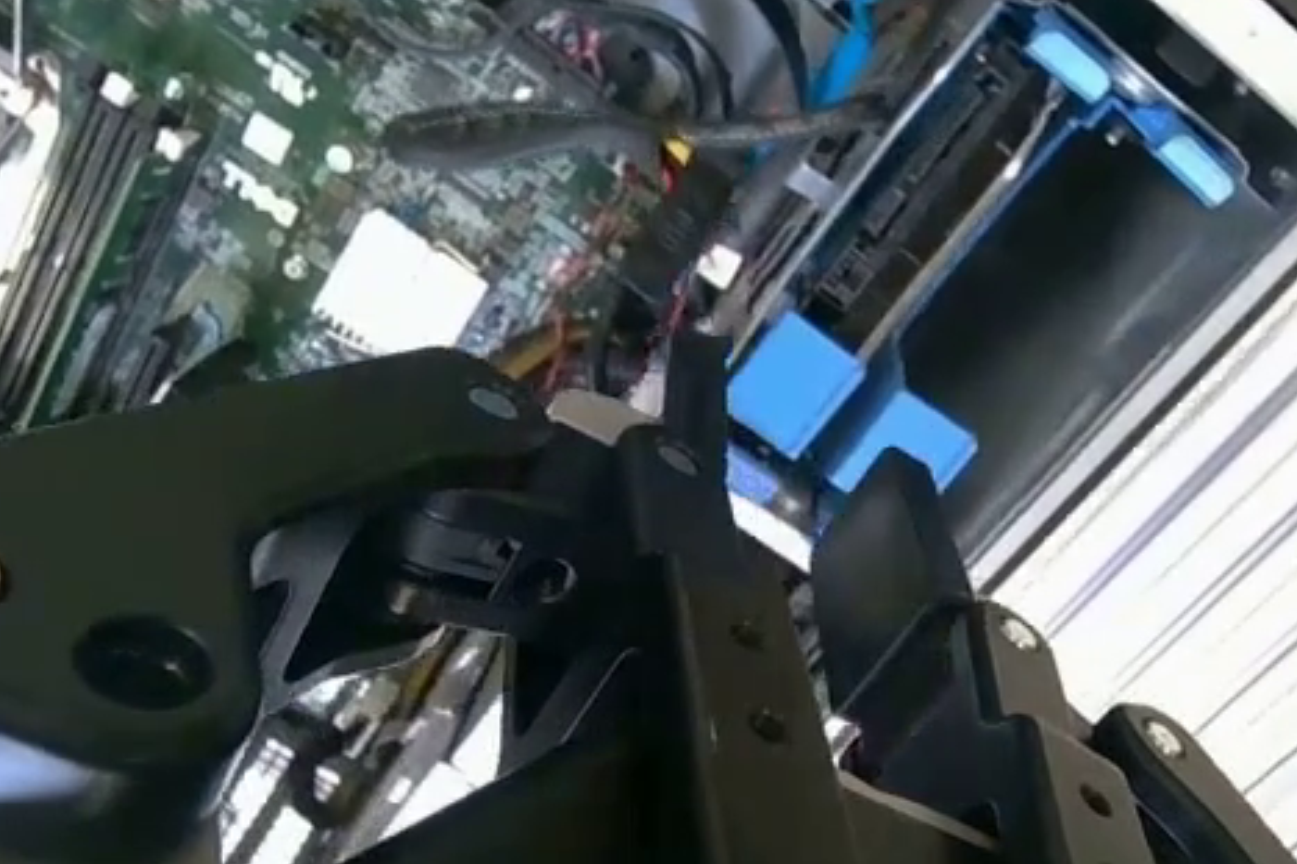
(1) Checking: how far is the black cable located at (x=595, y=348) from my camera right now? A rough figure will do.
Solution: About 31 cm.
